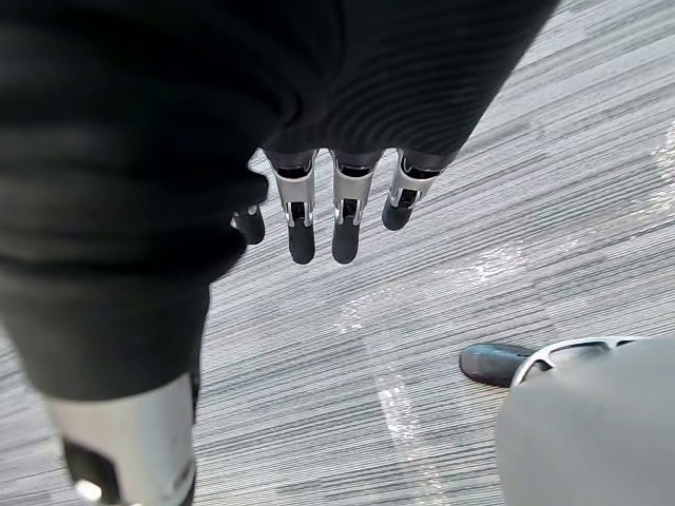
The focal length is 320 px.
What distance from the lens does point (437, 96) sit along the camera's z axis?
0.065 m

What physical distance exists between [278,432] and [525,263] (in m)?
0.527

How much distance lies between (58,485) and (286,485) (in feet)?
2.201

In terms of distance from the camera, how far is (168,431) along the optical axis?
2.46 inches

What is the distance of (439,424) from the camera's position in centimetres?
51.5

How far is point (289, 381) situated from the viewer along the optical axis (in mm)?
613

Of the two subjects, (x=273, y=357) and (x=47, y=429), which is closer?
(x=273, y=357)

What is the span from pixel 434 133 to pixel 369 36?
36 mm

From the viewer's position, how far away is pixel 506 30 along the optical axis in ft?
0.170

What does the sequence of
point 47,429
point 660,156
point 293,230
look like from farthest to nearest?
point 47,429 > point 660,156 > point 293,230

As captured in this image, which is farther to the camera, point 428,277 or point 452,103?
point 428,277

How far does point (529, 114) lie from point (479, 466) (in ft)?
1.899

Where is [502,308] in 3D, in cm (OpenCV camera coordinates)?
(27.6, 6.6, 50.5)

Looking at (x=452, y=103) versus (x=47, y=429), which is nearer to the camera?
(x=452, y=103)

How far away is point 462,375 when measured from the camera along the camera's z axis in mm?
513

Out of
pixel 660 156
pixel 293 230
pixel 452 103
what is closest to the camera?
pixel 452 103

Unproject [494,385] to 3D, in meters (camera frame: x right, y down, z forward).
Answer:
(0.249, 0.179, 0.479)

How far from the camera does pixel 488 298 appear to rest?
20.25 inches

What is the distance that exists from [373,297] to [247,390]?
318 millimetres

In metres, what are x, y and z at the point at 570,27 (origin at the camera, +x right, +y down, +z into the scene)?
(0.421, -0.416, 0.542)

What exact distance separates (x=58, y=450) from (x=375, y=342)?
2.942 ft

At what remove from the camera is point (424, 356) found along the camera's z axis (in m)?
0.536

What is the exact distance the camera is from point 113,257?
1.76 inches
